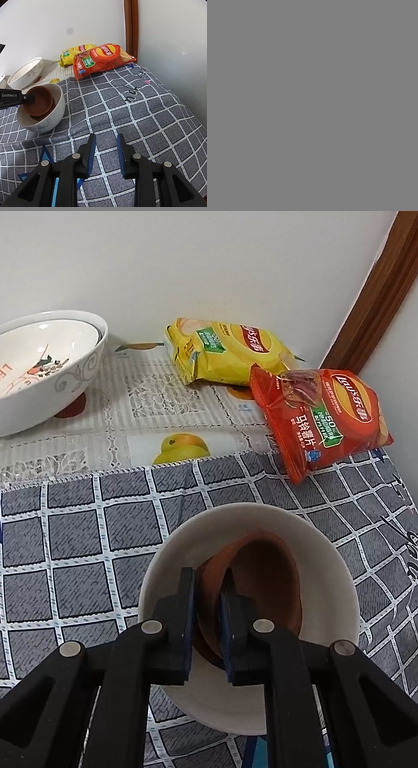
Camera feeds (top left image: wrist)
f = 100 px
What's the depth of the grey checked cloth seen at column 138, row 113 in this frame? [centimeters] 20.7 centimeters
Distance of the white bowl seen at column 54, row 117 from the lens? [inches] 6.7 inches
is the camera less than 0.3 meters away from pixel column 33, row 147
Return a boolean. true
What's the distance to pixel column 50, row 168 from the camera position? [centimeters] 5.9 centimeters
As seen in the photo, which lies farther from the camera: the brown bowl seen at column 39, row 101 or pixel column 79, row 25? pixel column 79, row 25
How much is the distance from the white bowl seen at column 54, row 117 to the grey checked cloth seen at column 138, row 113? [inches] 6.5 inches
